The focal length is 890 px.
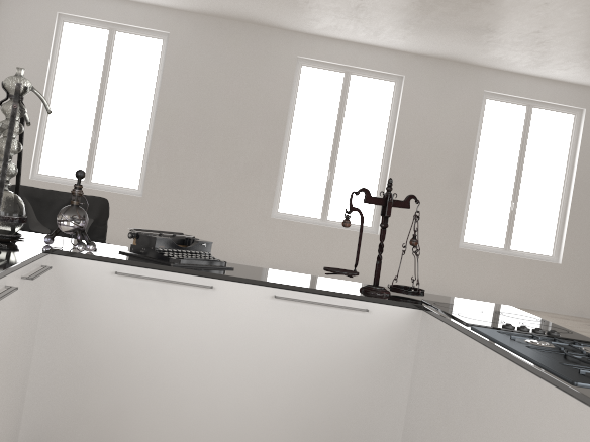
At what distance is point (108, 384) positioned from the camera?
3.42m

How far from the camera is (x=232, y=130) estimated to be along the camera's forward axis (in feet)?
46.4

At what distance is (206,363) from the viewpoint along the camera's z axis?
11.3 feet

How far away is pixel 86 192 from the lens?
13948 millimetres

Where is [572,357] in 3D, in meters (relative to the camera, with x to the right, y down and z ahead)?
(0.81, 0.40, 2.61)

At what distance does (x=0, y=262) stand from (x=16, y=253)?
1.14ft

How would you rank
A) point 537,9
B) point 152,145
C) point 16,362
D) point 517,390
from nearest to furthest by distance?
point 517,390
point 16,362
point 537,9
point 152,145

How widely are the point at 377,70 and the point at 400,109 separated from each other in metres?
0.74

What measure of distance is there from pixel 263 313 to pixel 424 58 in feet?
38.0

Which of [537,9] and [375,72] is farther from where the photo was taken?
[375,72]

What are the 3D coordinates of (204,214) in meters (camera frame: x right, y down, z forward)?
(-1.43, -0.11, 14.16)

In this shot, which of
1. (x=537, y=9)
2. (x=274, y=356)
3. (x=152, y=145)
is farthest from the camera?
(x=152, y=145)

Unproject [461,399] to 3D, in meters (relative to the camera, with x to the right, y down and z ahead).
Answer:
(0.54, 0.58, 2.92)

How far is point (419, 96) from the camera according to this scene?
14.5m

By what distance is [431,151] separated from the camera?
1452 centimetres

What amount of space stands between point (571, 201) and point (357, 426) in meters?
12.1

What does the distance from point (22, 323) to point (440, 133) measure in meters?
12.1

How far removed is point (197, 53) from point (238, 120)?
4.05 feet

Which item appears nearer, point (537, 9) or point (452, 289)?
point (537, 9)

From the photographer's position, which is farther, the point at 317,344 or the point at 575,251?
the point at 575,251

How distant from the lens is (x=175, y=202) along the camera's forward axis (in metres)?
14.1

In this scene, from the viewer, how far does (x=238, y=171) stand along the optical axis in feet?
46.6

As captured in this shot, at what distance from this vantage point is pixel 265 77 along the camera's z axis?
14166mm
